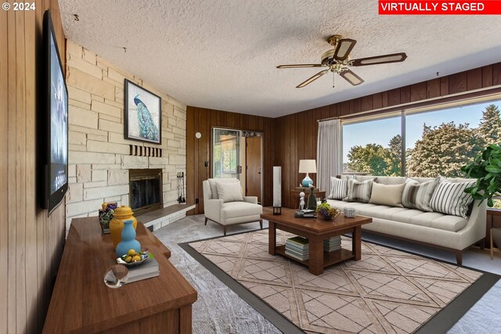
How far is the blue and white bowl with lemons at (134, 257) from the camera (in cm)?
113.8
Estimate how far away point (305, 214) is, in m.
2.936
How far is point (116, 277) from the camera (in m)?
1.028
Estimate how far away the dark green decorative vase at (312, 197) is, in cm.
318.0
